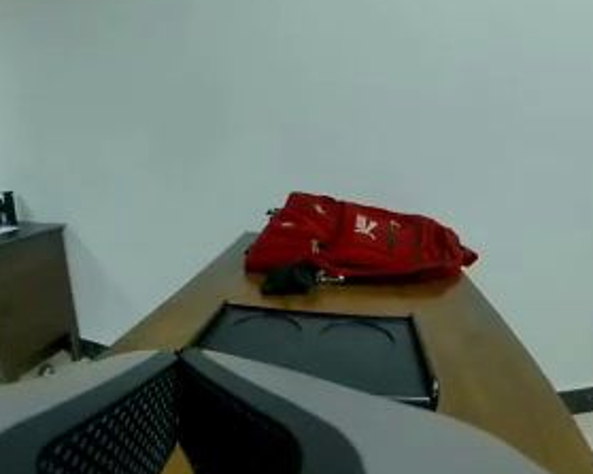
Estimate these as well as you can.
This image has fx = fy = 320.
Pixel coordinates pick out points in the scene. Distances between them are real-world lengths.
**Could you work out the distance between the spot at (109, 141) and the spot at (436, 122)? Tell me briefly.**
That's roughly 117.2cm.

**Length of the straight line joining the spot at (236, 149) and the spot at (130, 341)? Tell me briefly.**
Around 75.8cm.

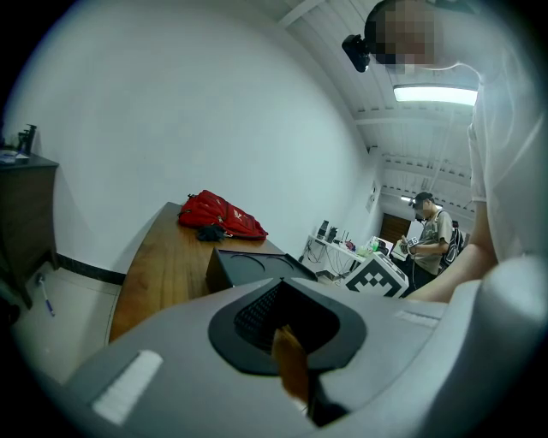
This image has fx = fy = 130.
**Could you work out the distance between the spot at (310, 240) and the spot at (354, 215)? Tell me briefly.**
That's roughly 120.7cm.

**Length of the straight line joining the spot at (358, 155) and the spot at (271, 195)? Tell me briefly.**
Around 195.7cm.

